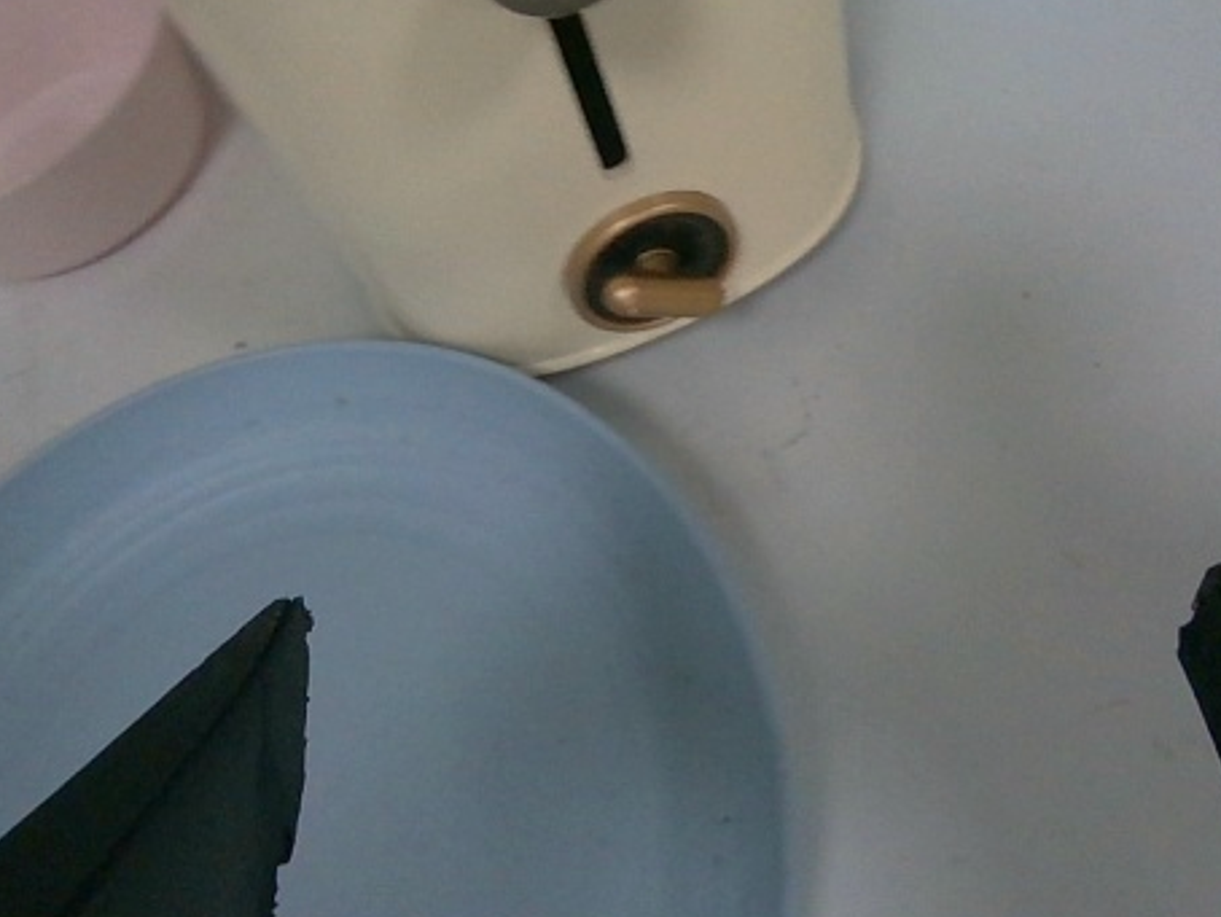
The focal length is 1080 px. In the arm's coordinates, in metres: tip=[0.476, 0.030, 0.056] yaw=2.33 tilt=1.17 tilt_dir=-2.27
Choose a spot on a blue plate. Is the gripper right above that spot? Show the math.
Blue plate: at (544, 794)
Going straight down, the gripper lands at: (825, 878)
Error right in the image ~ -0.053 m
Error up in the image ~ 0.016 m
Image right, in the arm's axes = (cos(yaw), sin(yaw)) = (cos(2.33), sin(2.33)) = (-0.688, 0.725)
Image up, in the arm's axes = (-sin(yaw), cos(yaw)) = (-0.725, -0.688)
Move = error right * image right + error up * image up = -0.053 * (-0.688, 0.725) + 0.016 * (-0.725, -0.688) = (0.025, -0.049) m
Goal = tip + move = (0.476, 0.030) + (0.025, -0.049) = (0.501, -0.019) m
Distance to move = sqrt(0.025**2 + (-0.049)**2) = 0.055 m
Lined up (within 0.02 m)? 0.055 >= 0.02, so no
